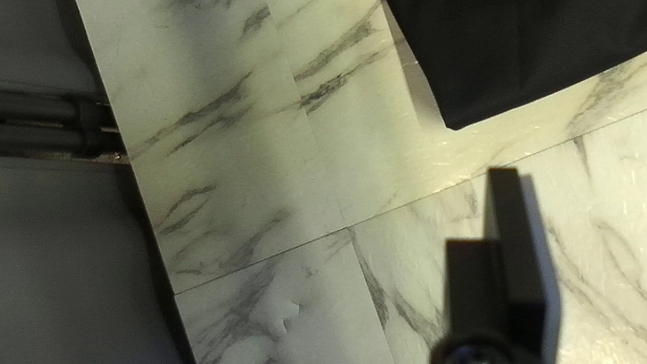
From the lens, the surface at x=190, y=244 is about 26.0 inches away.
Between the surface at x=555, y=142 and the surface at x=254, y=200, the object deeper in the scene is the surface at x=254, y=200.
As the crow flies, the surface at x=55, y=306 to the surface at x=254, y=200 is 6.2 inches.
The range from the camera to the surface at x=257, y=34 is 25.2 inches.
The camera's distance to the surface at x=142, y=180 comes out to 26.7 inches.
The Euclidean distance from the surface at x=257, y=34 to the surface at x=555, y=142 measures 9.4 inches.
The straight-line distance between the surface at x=142, y=180 and the surface at x=90, y=358 is 6.0 inches.
